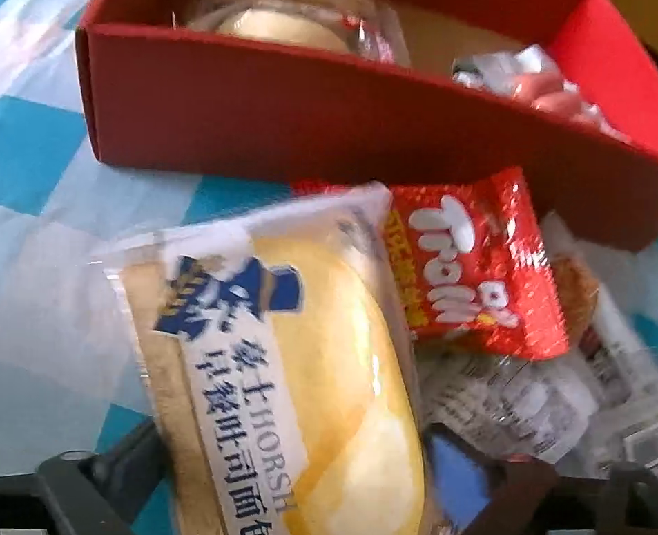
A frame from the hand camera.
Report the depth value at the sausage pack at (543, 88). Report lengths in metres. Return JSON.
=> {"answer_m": 0.255}
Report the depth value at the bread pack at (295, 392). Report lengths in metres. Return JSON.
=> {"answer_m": 0.130}
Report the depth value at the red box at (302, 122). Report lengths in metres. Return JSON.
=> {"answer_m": 0.181}
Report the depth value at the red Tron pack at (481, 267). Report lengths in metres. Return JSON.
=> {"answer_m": 0.190}
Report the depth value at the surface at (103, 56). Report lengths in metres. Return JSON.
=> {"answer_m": 0.147}
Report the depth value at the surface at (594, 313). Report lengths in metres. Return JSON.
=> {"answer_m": 0.201}
